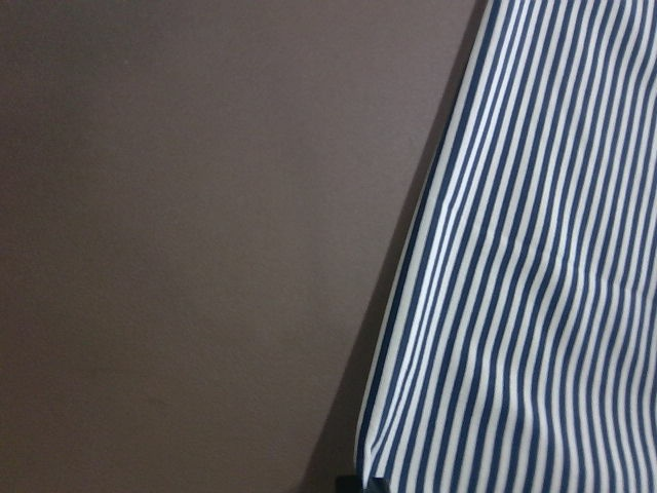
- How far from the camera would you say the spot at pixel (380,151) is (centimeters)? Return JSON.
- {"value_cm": 18.2}
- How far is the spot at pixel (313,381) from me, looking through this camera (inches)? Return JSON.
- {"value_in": 6.5}
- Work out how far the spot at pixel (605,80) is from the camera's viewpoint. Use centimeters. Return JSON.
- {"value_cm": 21.9}
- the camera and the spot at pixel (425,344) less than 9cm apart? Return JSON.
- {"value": false}
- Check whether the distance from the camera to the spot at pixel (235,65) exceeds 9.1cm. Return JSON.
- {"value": true}
